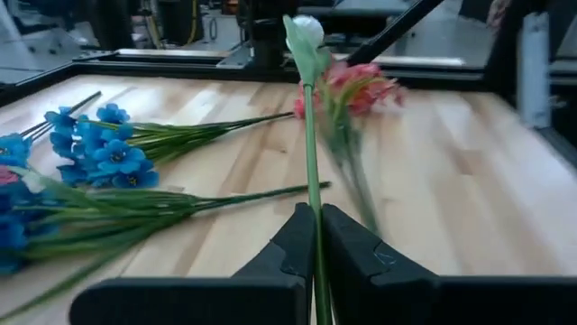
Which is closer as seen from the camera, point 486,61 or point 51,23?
point 486,61

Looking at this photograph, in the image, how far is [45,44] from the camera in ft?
13.13

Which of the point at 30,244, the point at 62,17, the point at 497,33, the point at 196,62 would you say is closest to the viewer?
the point at 30,244

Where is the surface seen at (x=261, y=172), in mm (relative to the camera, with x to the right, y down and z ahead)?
(-28, 7, 285)

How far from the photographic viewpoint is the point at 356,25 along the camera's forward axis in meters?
0.72

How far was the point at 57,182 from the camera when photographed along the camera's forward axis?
20.5cm

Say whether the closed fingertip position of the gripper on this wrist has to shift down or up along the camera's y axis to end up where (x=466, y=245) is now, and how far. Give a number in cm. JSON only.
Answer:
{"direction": "down", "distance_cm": 3.9}

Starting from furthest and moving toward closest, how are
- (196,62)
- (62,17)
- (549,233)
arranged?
(62,17) → (196,62) → (549,233)

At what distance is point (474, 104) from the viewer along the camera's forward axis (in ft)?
1.33

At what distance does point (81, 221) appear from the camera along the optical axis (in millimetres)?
208

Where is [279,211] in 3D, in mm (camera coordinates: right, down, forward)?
(-9, 38, 241)

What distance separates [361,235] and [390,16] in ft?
2.50

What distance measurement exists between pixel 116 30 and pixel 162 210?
1.35m

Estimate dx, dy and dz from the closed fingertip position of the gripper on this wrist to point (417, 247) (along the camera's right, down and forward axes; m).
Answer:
(0.081, 0.040, 0.099)

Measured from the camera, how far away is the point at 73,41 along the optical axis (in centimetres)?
383.6

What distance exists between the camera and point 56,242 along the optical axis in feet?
0.65

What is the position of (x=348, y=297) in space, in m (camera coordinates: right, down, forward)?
(0.014, 0.032, 0.070)

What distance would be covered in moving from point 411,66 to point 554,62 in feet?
0.77

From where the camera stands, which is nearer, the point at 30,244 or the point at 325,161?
the point at 30,244

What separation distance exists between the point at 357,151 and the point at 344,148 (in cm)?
1.4

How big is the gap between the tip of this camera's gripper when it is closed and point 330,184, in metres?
0.16

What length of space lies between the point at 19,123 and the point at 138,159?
0.26 m

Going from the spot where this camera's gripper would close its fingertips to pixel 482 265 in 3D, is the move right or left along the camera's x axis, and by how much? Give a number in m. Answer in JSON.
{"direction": "right", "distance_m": 0.120}

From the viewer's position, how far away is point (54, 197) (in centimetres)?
20.7

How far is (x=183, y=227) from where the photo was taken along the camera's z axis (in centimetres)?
23.0

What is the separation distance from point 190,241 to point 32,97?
0.44 metres

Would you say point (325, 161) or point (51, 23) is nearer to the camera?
point (325, 161)
